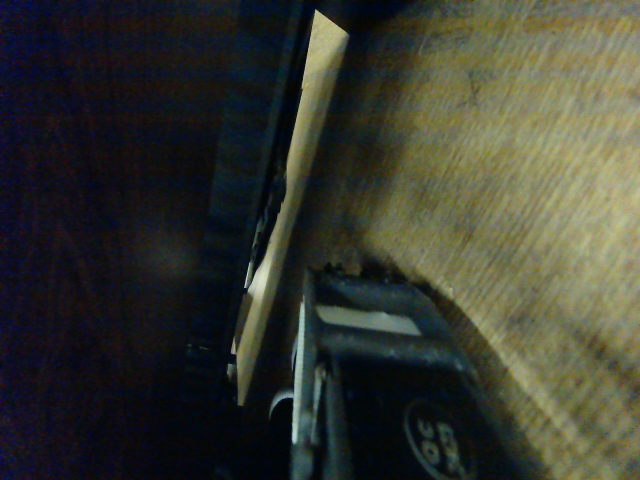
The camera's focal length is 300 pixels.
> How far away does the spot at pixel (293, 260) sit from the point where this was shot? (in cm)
Approximately 27.4cm.
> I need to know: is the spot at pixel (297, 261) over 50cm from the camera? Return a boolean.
False
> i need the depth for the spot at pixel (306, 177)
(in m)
0.281m or so.
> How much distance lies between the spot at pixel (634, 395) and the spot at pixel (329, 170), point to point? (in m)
approx 0.183m
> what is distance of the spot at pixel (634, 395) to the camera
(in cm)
4.4cm.
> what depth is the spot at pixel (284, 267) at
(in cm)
30.2cm, roughly.
